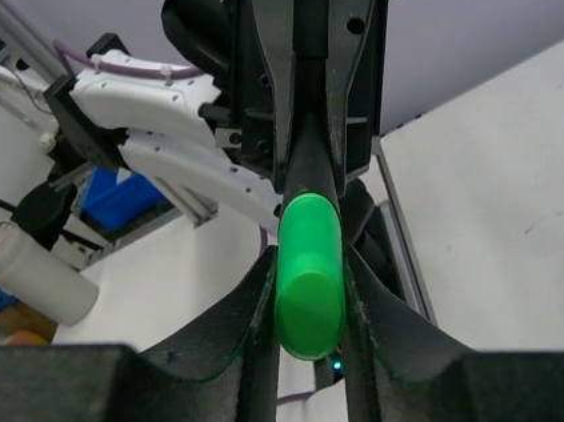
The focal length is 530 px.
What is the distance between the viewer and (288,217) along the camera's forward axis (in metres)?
0.135

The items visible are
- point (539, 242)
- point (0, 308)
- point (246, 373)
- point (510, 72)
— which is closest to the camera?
point (246, 373)

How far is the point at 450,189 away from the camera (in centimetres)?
60.0

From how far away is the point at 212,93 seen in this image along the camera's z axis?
404 mm

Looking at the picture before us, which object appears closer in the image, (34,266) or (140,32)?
(140,32)

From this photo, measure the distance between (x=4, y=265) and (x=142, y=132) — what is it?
0.399 meters

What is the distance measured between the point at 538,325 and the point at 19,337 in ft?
7.631

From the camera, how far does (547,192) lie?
1.695ft

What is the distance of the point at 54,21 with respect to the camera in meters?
0.667

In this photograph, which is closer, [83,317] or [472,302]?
[472,302]

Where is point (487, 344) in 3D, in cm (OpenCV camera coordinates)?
(18.1, 11.7, 45.6)

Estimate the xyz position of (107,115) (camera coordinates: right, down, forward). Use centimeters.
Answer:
(-16.2, -9.0, 49.3)

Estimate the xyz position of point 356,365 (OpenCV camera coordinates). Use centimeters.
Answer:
(1.3, 2.6, 9.0)

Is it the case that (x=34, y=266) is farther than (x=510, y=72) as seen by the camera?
Yes

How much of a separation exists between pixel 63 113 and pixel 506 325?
0.458m

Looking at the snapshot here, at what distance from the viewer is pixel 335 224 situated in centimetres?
13.4

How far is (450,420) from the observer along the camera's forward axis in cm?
4.1

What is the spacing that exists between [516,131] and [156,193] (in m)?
0.736

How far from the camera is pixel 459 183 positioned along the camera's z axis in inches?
23.53

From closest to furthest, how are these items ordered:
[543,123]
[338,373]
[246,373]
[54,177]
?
[246,373] < [338,373] < [543,123] < [54,177]

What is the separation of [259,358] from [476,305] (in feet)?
1.461

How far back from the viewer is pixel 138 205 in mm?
1118

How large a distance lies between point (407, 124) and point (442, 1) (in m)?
0.169
